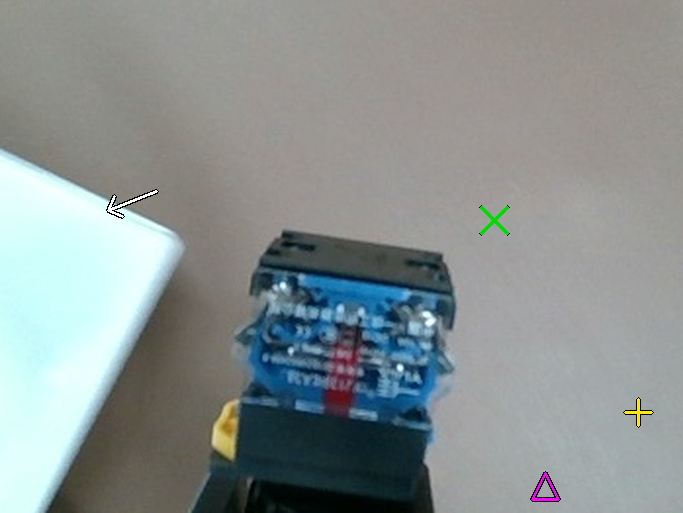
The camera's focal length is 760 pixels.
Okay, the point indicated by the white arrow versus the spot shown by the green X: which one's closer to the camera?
the point indicated by the white arrow
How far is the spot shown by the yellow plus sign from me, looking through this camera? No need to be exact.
44 centimetres
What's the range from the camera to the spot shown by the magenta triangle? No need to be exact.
44 centimetres
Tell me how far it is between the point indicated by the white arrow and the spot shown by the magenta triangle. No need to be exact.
29 centimetres
